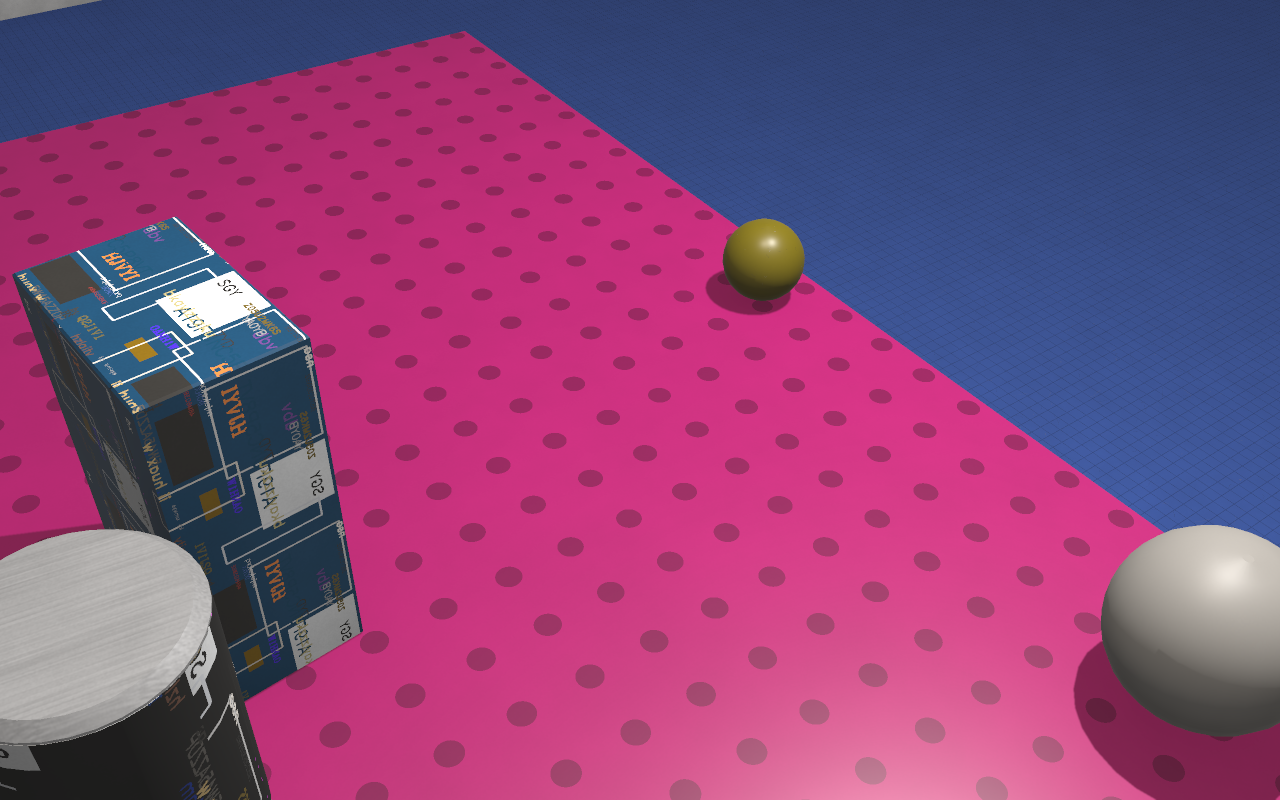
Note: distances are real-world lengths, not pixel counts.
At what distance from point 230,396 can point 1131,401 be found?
1.423m

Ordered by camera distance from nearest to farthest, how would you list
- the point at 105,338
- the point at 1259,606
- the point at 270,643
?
the point at 105,338, the point at 1259,606, the point at 270,643

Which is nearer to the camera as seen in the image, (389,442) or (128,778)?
(128,778)

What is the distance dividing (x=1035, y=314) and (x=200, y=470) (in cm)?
151.4

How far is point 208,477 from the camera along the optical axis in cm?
37.5

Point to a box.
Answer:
(203, 433)

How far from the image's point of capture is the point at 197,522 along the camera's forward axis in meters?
0.381

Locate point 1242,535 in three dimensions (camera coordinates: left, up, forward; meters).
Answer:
(-0.210, -0.047, 0.421)

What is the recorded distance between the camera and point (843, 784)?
421 millimetres

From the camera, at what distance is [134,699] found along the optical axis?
0.312 m

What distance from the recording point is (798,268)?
623mm

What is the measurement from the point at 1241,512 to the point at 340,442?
47.77 inches

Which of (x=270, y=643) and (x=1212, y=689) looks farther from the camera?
(x=270, y=643)

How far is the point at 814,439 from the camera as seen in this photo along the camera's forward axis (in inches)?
22.03

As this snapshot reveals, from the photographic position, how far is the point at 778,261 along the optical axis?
2.015 feet

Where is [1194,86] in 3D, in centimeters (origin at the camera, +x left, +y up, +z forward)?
(-105.4, 59.6, 229.9)

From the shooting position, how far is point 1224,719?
1.334 feet

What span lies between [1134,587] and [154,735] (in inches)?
12.56
